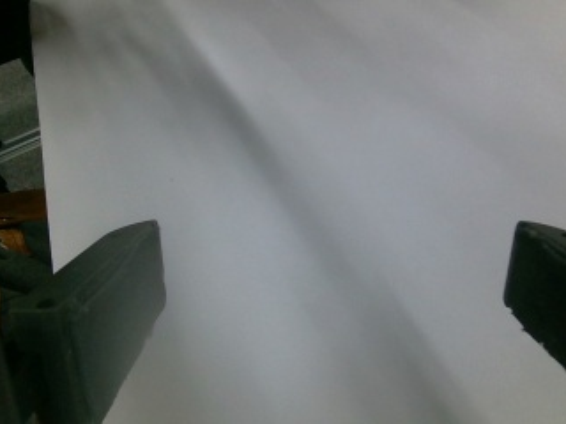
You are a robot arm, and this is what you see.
The range from the camera to pixel <124, 166> is 213 millimetres.
Looking at pixel <462, 119> and pixel <312, 373>, the camera sits closer to pixel <312, 373>.
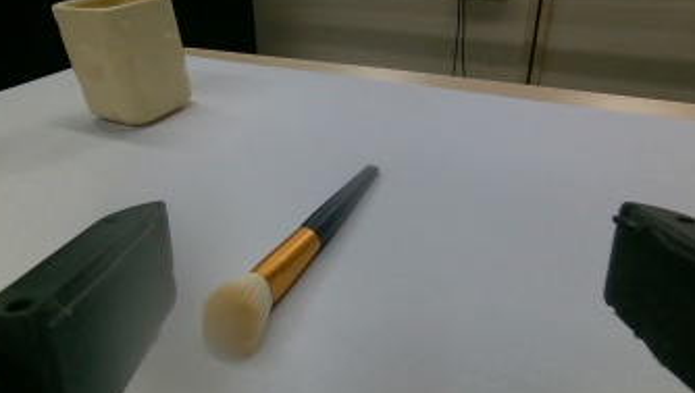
The range from the camera to pixel <556, 175> is 314 millimetres.
Looking at pixel <427, 217> and pixel <394, 271>, the camera sits closer to pixel <394, 271>.
